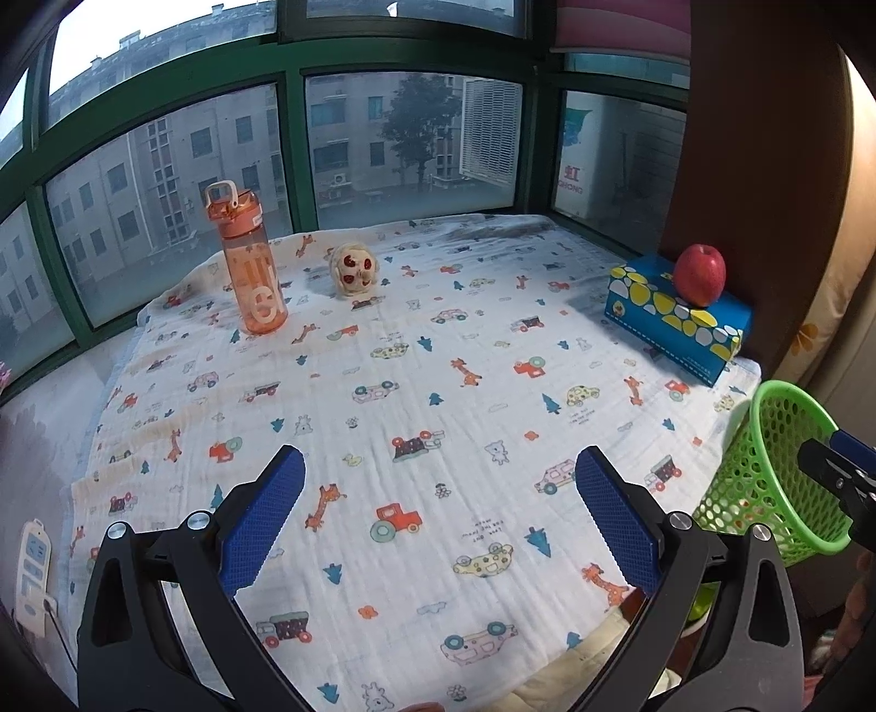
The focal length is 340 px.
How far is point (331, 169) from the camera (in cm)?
60.5
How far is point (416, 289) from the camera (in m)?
0.56
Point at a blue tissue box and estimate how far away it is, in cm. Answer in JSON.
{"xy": [701, 339], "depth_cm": 35.1}
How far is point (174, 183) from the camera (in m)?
0.44
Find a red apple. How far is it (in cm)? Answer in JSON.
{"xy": [701, 273], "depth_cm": 33.6}
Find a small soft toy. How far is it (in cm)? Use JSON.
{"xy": [354, 268], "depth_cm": 50.5}
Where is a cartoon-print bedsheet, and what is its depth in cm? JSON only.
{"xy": [439, 557], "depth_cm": 23.7}
